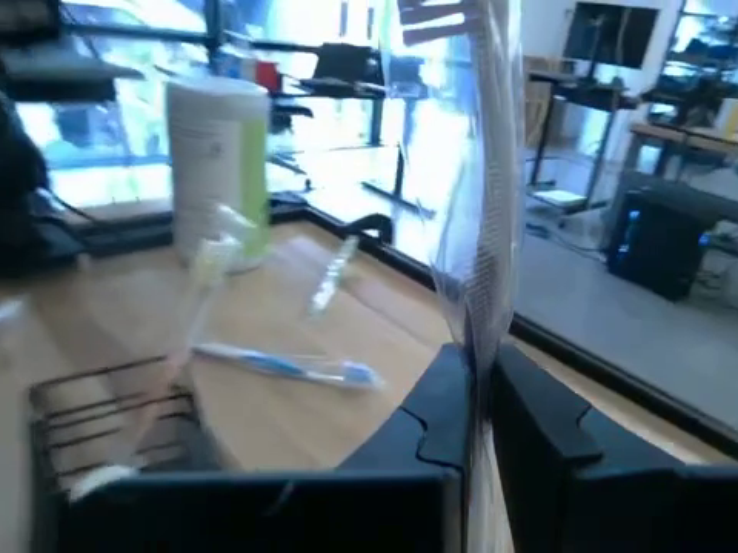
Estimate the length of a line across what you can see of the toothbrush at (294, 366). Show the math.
Actual span ≈ 17.5 cm
Opposite edges: (195, 352), (381, 379)
Span in pixels = √((381 − 195)² + (379 − 352)²) = 188 px
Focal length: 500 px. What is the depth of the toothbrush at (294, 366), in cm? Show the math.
Distance = focal length × actual span ÷ span in pixels = 500 × 17.5 ÷ 188 = 46.5 cm
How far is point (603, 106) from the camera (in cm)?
318.5
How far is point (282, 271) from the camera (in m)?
0.627
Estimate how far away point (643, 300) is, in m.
2.930
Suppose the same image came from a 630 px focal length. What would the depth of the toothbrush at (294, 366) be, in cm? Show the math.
Distance = focal length × actual span ÷ span in pixels = 630 × 17.5 ÷ 188 = 58.6 cm
